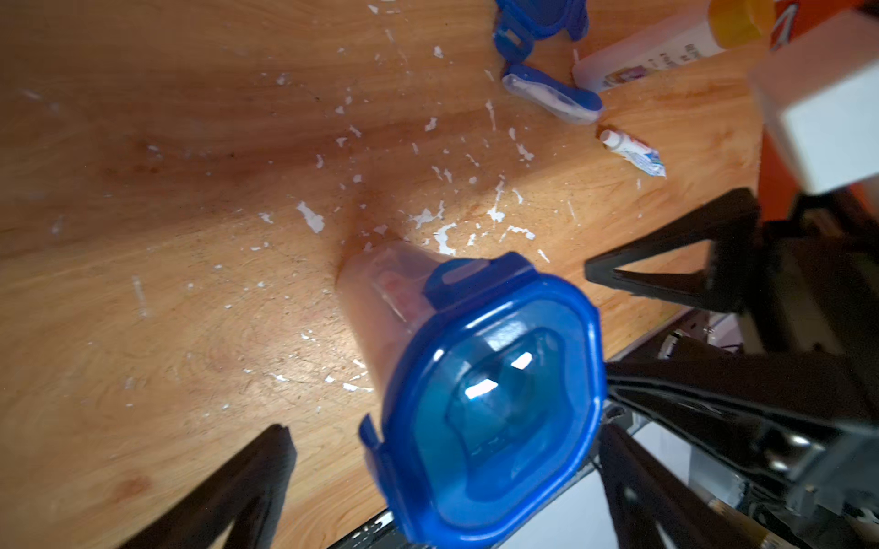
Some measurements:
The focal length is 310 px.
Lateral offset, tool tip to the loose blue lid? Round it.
Right 7 cm.
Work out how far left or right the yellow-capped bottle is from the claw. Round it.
Right 15 cm.
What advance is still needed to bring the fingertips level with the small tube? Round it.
25 cm.
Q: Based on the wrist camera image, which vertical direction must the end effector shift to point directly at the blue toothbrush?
Up.
